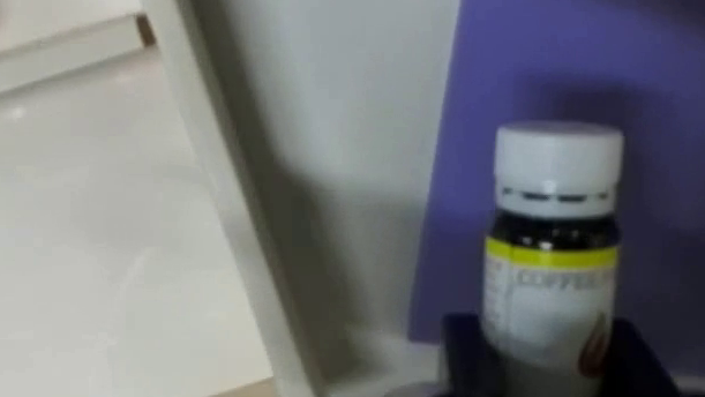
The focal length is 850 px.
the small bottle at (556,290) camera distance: 0.14 meters
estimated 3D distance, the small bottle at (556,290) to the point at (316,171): 0.07 meters
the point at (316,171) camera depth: 0.19 meters
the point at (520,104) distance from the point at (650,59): 0.03 meters
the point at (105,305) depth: 0.19 meters
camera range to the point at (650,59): 0.19 meters
